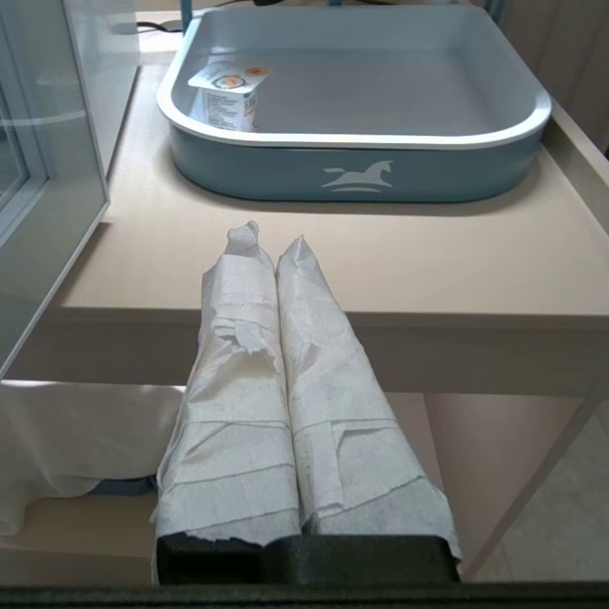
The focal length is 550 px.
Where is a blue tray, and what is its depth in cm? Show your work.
Location: (359, 165)
Endpoints: (157, 104), (550, 104)
Apparent size = 550 - 157 = 393 px
Real size ≈ 34.0 cm
Depth = focal length * real size / apparent size = 550 * 34.0 / 393 = 47.6 cm
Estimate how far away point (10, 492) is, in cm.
77.3
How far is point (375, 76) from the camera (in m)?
0.64
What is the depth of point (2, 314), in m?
0.32
